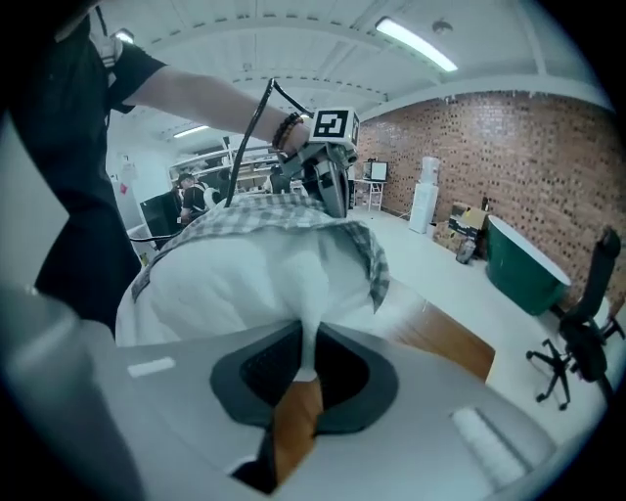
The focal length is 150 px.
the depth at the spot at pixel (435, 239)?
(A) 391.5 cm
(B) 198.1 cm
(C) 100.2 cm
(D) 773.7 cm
B

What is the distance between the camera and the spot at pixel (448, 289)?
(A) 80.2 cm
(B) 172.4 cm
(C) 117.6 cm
C

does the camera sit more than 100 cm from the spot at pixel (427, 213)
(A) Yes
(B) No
A

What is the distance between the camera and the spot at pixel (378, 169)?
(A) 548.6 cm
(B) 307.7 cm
B

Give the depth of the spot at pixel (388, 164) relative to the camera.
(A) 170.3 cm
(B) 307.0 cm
B

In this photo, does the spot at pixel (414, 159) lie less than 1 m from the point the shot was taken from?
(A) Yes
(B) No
B

